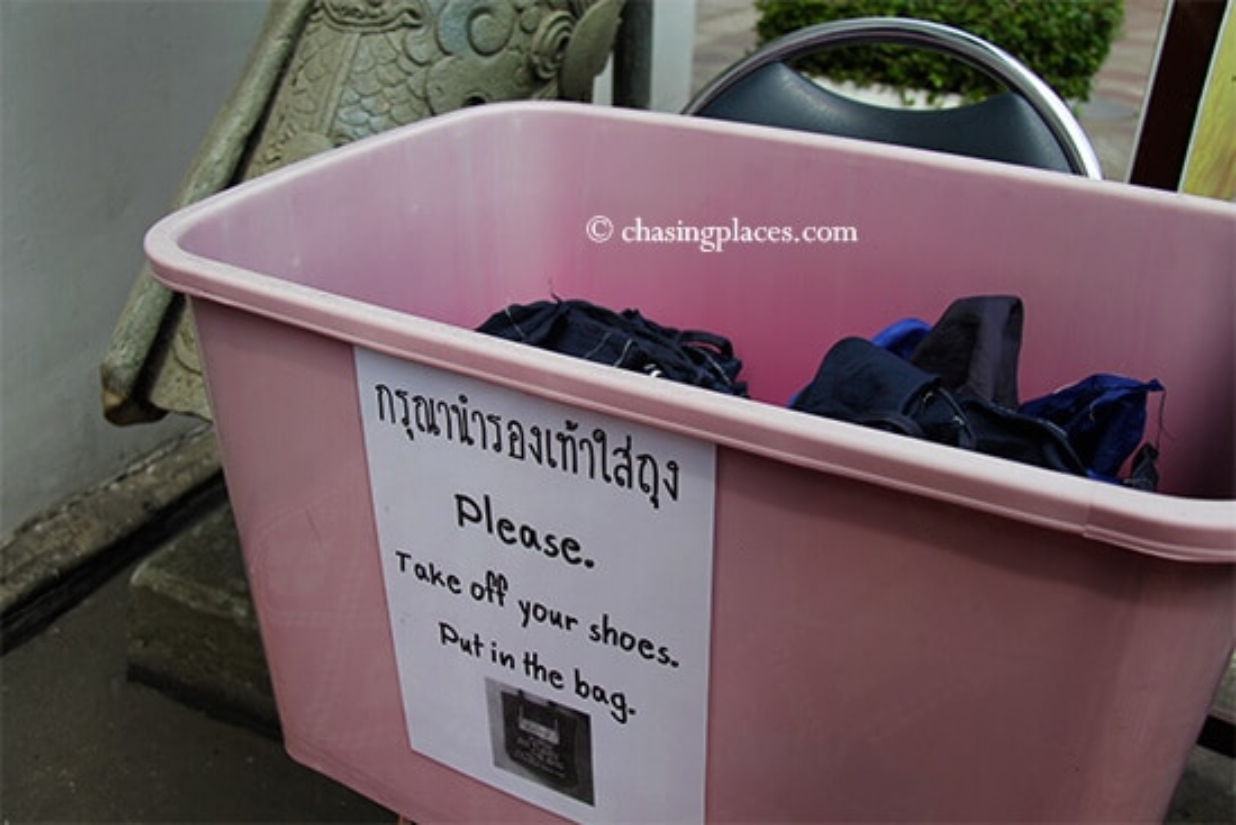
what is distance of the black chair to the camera 6.8 feet.
